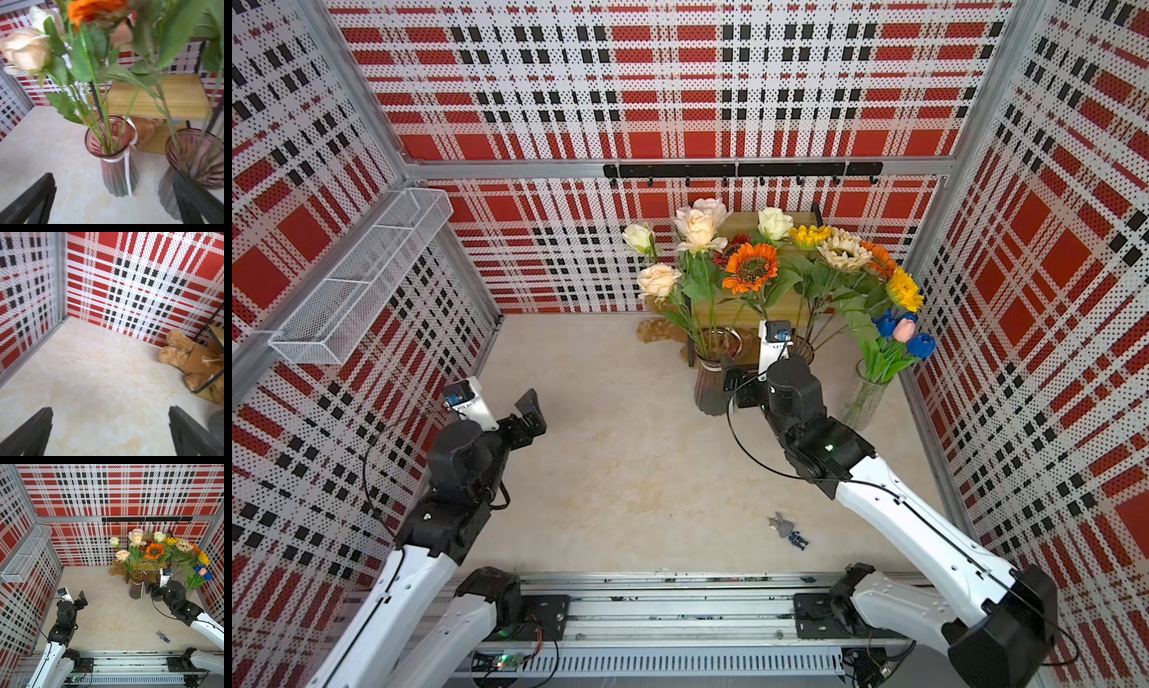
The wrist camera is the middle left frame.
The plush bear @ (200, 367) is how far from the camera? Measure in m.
around 0.449 meters

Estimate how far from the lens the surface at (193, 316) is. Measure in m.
around 0.550 meters

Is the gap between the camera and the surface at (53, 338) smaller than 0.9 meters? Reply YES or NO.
YES

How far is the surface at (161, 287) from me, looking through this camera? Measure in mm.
around 504 millimeters

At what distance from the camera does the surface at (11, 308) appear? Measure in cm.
around 35.4 centimeters

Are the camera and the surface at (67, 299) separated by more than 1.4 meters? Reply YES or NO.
NO

